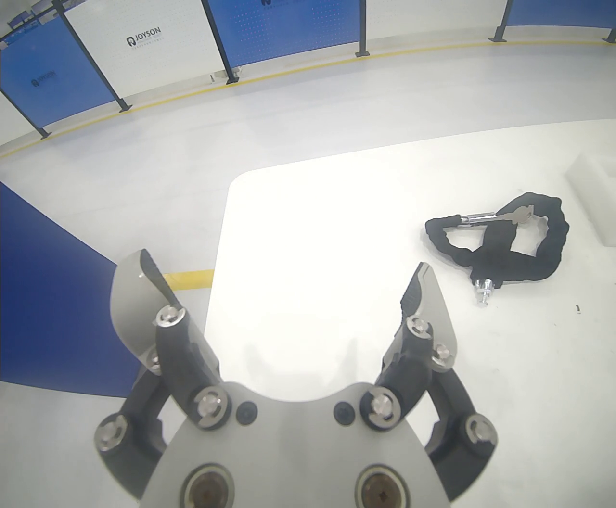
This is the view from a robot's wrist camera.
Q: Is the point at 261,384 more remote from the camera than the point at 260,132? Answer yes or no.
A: no
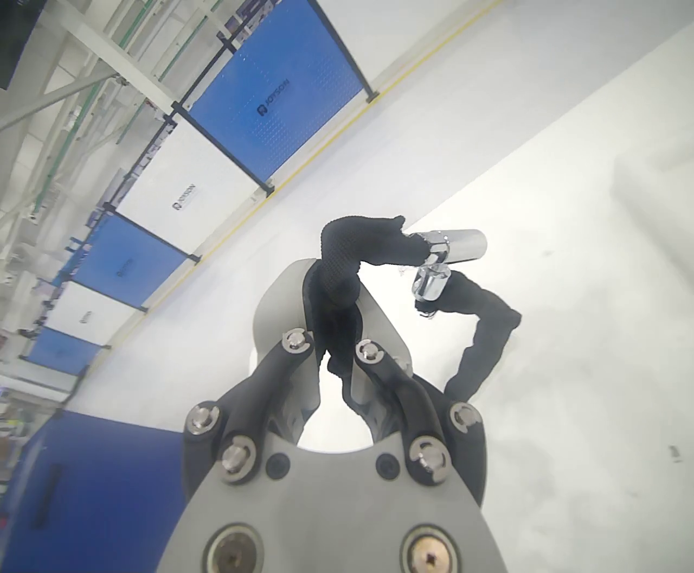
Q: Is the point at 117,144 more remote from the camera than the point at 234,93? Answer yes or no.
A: yes
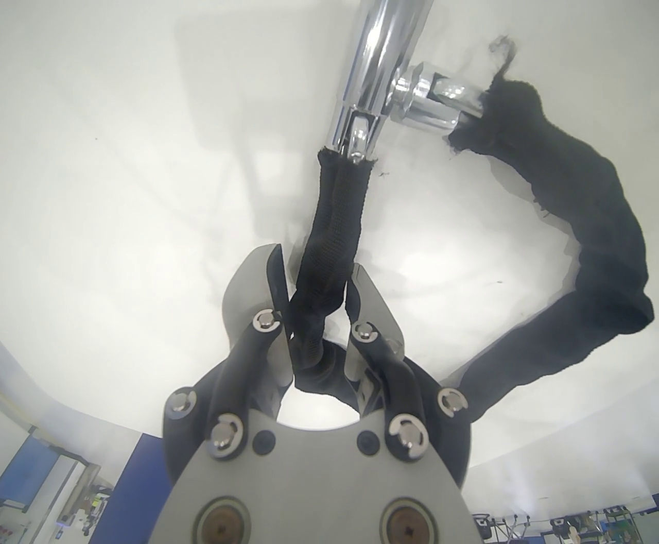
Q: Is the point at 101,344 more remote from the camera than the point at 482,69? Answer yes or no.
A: yes
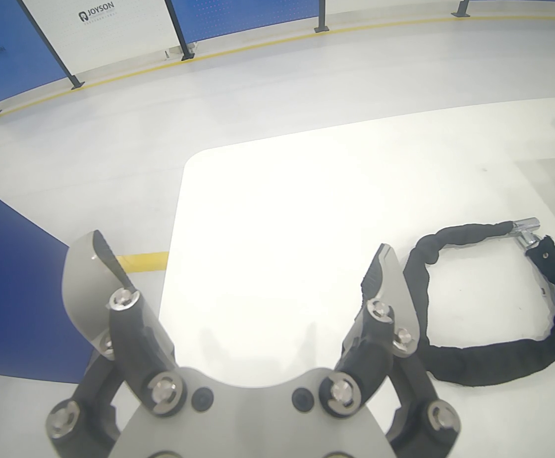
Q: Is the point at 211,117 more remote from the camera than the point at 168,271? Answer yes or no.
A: yes
